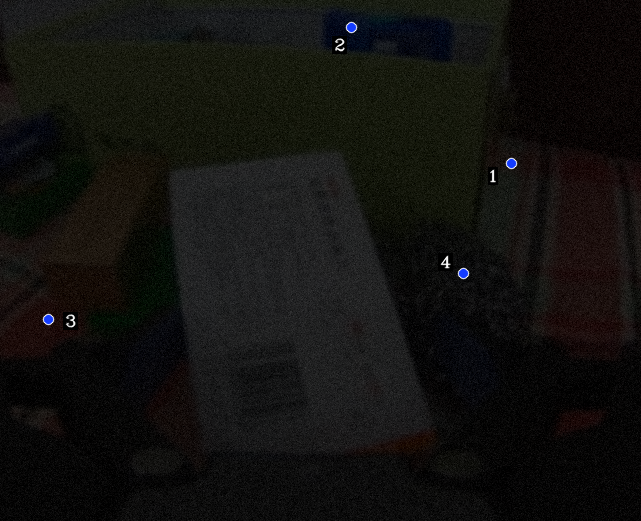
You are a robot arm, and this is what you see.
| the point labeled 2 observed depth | 231 mm |
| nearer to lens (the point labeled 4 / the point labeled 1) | the point labeled 4 |
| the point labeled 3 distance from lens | 198 mm |
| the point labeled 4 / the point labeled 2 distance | 136 mm |
